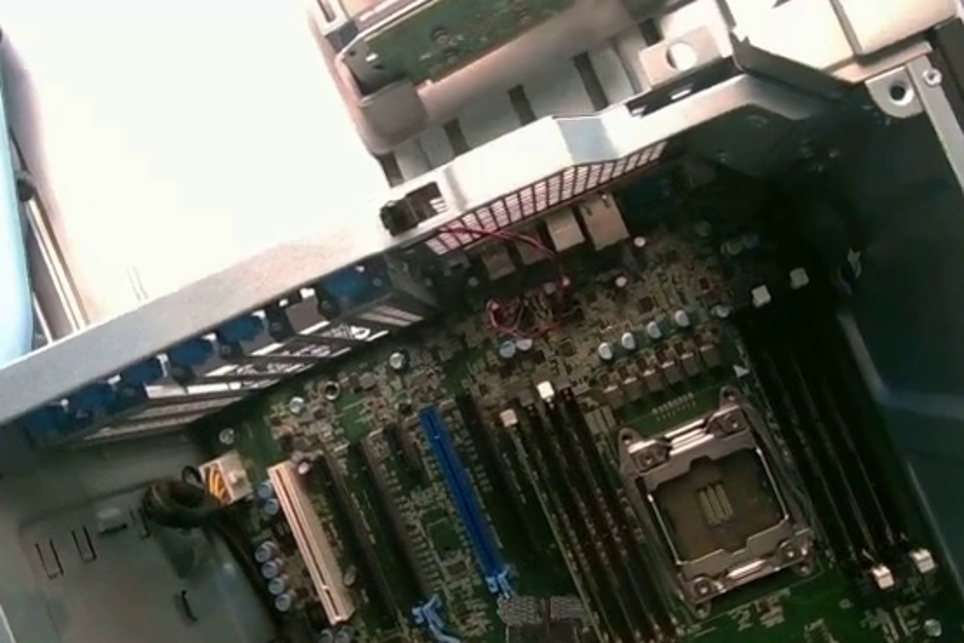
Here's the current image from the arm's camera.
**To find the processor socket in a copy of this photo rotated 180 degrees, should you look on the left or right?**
Left.

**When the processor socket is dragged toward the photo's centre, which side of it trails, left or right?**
Right.

